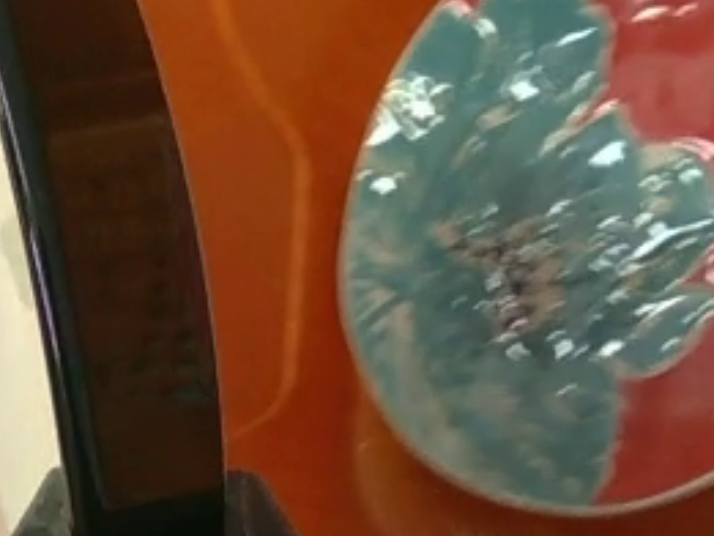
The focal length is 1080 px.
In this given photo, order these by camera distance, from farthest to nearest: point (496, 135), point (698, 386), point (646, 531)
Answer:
point (496, 135) → point (646, 531) → point (698, 386)

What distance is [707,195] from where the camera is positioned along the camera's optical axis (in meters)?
0.353

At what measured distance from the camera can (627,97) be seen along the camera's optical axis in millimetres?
381

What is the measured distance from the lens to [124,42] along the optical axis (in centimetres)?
10.5

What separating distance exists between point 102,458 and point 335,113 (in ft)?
1.188

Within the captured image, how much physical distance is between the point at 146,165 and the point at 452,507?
31.5cm

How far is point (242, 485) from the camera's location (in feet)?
0.433

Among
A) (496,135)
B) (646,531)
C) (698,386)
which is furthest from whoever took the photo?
(496,135)

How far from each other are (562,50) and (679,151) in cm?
6.3

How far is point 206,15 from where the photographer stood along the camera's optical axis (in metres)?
0.413

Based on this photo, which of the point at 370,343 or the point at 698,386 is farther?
the point at 370,343

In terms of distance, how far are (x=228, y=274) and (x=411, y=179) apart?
0.081 m

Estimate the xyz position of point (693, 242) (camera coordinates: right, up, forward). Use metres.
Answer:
(0.101, 0.007, 0.352)

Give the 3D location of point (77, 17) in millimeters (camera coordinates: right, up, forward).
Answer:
(-27, 24, 103)

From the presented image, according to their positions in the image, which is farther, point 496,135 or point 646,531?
point 496,135

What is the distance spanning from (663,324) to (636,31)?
101 mm

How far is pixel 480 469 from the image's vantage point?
362 mm

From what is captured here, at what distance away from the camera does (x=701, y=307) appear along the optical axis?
1.125 ft

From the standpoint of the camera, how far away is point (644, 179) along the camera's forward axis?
37.0 centimetres

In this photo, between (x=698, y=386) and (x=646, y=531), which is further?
(x=646, y=531)

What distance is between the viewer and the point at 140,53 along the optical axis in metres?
0.105

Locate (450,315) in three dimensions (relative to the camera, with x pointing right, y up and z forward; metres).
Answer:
(0.032, -0.018, 0.402)

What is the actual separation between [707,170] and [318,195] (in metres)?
0.152
